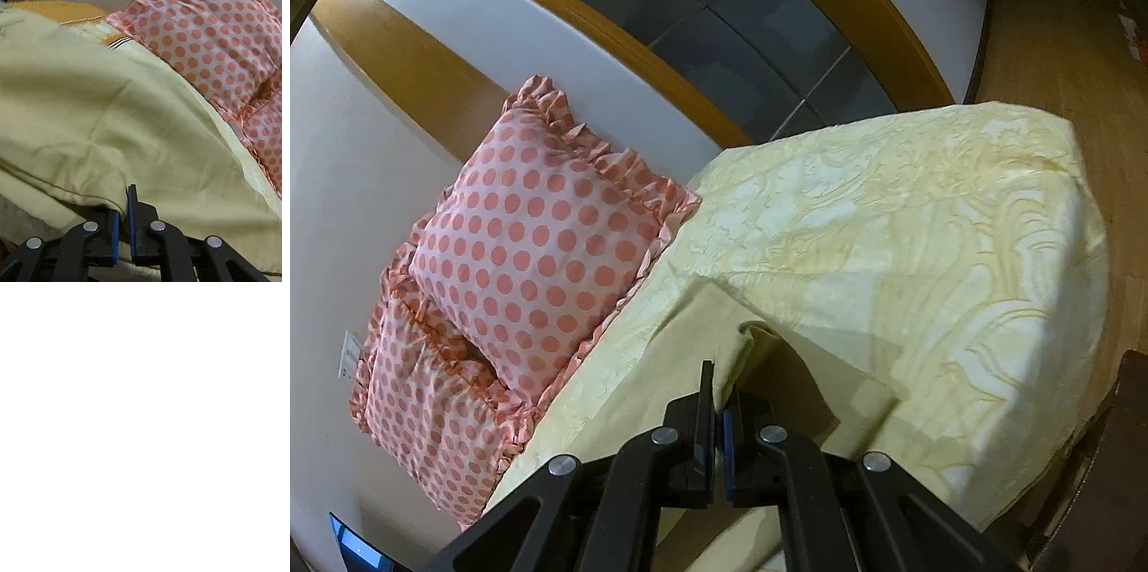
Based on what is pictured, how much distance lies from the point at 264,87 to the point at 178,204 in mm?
626

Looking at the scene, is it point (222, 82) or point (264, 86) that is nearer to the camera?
point (222, 82)

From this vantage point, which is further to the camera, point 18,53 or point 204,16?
point 204,16

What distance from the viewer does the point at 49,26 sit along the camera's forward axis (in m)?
0.192

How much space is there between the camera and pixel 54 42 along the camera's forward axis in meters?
0.172

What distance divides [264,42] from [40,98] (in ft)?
1.981

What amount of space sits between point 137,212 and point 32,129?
0.286 ft

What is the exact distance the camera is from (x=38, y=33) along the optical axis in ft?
0.542

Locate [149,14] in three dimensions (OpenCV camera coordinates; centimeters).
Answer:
(3.0, -35.0, 42.1)

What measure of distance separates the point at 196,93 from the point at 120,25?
28.9cm

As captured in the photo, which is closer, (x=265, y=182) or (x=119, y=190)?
(x=119, y=190)

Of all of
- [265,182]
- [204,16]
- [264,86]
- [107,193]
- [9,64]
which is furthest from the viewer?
[264,86]

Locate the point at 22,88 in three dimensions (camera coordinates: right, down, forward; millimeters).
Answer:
(-94, -43, 121)

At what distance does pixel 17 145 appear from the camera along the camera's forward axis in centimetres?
9.4

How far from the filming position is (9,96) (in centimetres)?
11.4

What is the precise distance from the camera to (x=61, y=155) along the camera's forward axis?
0.107m

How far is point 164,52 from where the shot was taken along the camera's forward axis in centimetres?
46.0

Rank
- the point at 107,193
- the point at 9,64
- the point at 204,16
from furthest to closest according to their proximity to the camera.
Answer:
1. the point at 204,16
2. the point at 9,64
3. the point at 107,193

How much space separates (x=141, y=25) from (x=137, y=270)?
1.745 feet

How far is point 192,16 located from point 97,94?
42.4 cm

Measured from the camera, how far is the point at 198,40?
0.427m

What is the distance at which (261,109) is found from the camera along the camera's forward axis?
1.749 ft

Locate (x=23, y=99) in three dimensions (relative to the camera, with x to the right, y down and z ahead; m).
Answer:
(-0.091, -0.034, 0.121)
